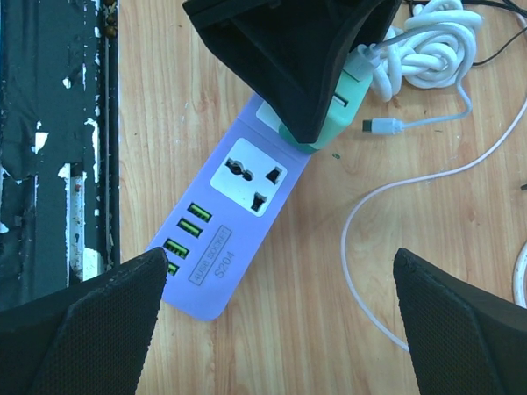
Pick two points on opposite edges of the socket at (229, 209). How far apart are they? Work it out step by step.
Physical span ≈ 4.7 cm
Edges: (189, 186), (268, 231)
Span in the image = √((268 - 189)² + (231 - 186)²) = 91 px
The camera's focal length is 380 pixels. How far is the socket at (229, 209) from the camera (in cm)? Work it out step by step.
Distance = focal length × physical span / span in the image = 380 × 4.7 / 91 = 19.6 cm
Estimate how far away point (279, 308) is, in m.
0.263
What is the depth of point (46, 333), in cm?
7.7
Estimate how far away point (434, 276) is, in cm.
11.0
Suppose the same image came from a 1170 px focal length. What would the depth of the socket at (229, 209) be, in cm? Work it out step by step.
Distance = focal length × physical span / span in the image = 1170 × 4.7 / 91 = 60.4 cm
